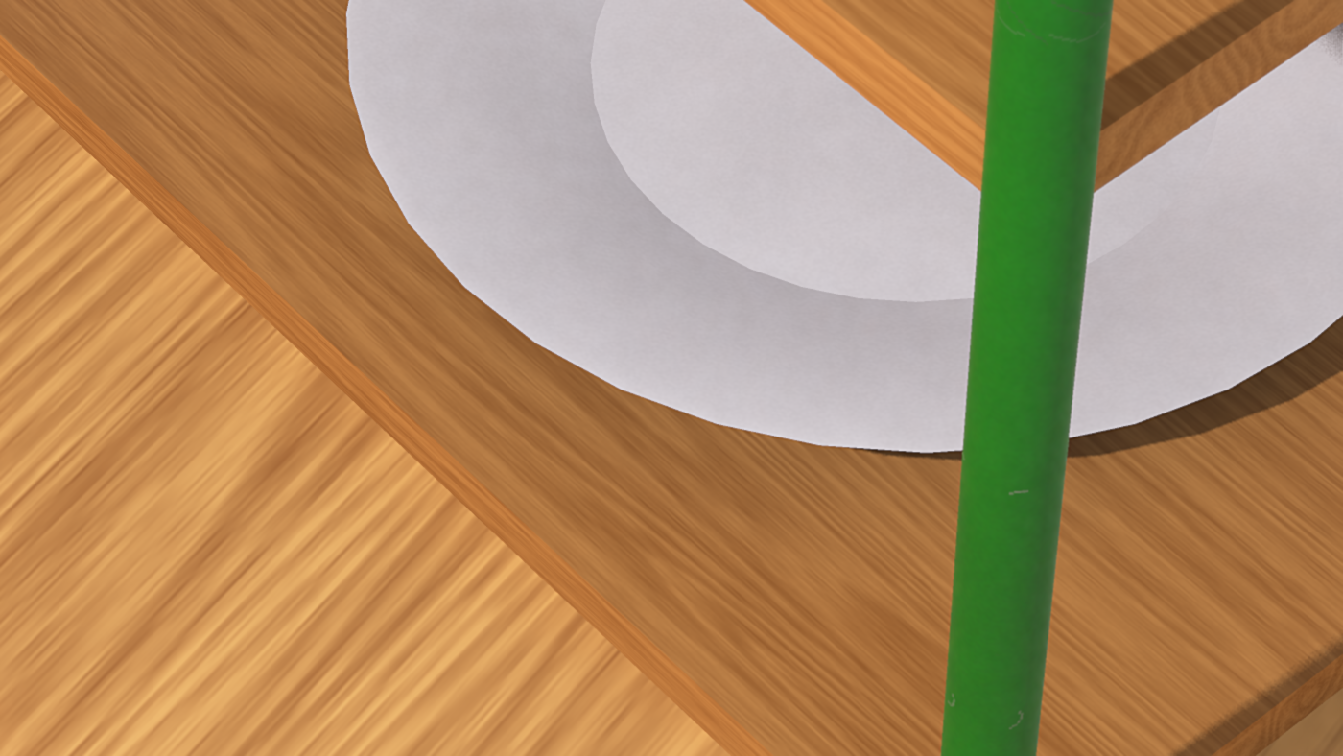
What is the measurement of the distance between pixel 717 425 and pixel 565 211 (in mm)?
45

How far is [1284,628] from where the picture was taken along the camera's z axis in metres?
0.65

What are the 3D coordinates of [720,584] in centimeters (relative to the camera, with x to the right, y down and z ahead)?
(0.8, 3.2, 65.7)

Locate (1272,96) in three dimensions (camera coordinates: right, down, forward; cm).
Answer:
(10.1, -4.7, 71.2)

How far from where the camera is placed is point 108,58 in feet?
2.40

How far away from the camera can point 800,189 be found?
704 mm

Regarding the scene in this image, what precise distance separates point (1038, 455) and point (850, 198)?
0.618 ft

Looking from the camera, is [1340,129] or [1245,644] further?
[1340,129]

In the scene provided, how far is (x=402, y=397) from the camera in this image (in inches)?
26.83

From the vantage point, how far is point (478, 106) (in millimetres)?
706

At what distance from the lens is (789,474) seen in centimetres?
67.1

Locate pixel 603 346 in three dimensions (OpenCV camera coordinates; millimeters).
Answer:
(-11, -5, 668)

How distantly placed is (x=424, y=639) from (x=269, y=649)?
0.02 m

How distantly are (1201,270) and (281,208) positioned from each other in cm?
15.3

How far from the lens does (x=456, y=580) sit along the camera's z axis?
26.42 inches

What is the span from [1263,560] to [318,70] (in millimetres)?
186

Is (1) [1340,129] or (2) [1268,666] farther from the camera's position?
(1) [1340,129]

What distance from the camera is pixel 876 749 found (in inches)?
25.08

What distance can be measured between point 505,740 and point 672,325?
0.238 feet

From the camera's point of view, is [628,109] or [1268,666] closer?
[1268,666]

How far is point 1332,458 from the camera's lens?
672mm
